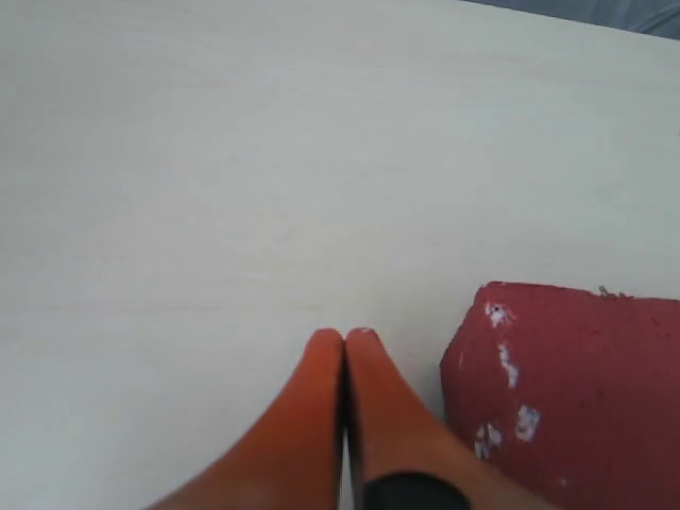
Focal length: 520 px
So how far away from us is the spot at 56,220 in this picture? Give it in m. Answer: In this image, the depth of the spot at 56,220 is roughly 0.195 metres.
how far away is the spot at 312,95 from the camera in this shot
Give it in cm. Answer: Looking through the camera, the spot at 312,95 is about 25.1 centimetres away.
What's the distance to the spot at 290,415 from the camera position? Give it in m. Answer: The camera sees the spot at 290,415 at a depth of 0.080 metres.
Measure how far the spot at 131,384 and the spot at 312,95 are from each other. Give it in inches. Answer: The straight-line distance between the spot at 131,384 and the spot at 312,95 is 5.9 inches.
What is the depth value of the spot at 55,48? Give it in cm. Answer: The camera is separated from the spot at 55,48 by 23.1 centimetres.
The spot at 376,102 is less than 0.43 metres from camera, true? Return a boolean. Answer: true
